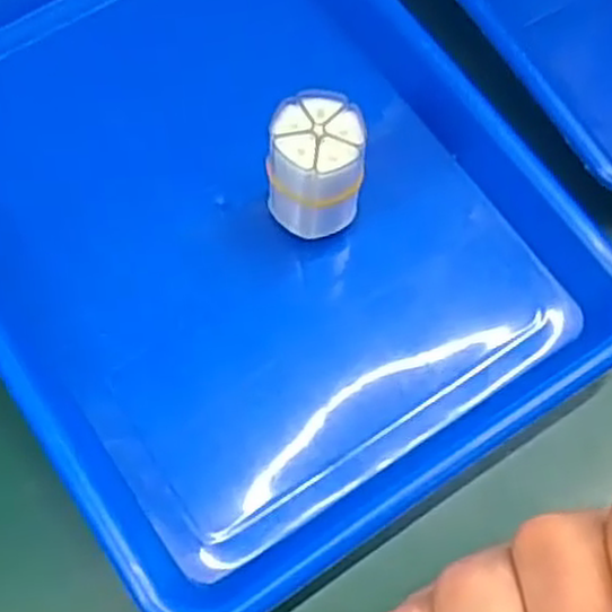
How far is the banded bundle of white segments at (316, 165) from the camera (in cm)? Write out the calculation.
Opposite edges: (320, 91), (310, 240)
Physical size ≈ 6.5 cm
Size in pixels = sqrt((320 - 310)^2 + (240 - 91)^2) = 149 px
Focal length ≈ 880 px
Depth = focal length * physical size / size in pixels = 880 * 6.5 / 149 = 38.4 cm
